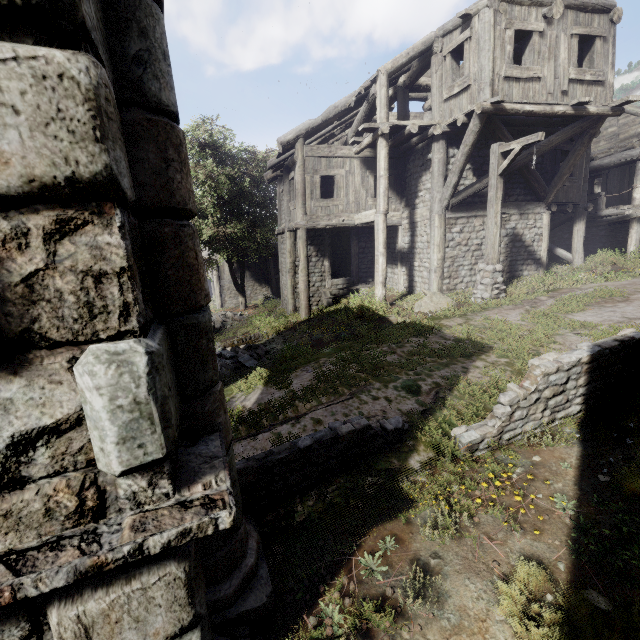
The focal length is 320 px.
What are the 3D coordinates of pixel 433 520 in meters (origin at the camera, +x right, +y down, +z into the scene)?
(1.19, 2.10, 3.35)

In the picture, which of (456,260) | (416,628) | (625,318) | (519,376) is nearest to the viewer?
(416,628)

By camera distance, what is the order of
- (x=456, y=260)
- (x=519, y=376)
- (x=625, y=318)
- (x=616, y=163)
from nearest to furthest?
1. (x=519, y=376)
2. (x=625, y=318)
3. (x=456, y=260)
4. (x=616, y=163)

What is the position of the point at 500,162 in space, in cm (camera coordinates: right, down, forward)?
(542, -473, 960)

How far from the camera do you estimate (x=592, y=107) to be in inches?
400

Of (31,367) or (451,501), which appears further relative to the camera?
(451,501)

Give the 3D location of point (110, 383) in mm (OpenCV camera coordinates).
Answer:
(-963, 292, 1472)

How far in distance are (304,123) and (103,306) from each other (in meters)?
13.6

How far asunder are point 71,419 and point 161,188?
55.7 inches

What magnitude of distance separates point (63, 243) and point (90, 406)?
2.41 feet

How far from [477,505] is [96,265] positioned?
4.08m

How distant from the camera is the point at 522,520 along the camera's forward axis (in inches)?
128

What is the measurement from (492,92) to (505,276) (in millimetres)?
6707

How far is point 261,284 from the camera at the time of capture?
31.6m

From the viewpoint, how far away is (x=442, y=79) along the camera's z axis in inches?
437

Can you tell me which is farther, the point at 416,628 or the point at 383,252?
the point at 383,252

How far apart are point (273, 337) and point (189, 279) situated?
34.0 ft

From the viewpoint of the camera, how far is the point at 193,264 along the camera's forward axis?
2.24 metres

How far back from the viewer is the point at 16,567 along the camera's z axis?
1.43 metres

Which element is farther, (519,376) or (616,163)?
(616,163)

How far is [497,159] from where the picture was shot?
9547mm

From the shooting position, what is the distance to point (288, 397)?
6.34m

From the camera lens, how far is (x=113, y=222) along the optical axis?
1.43 meters
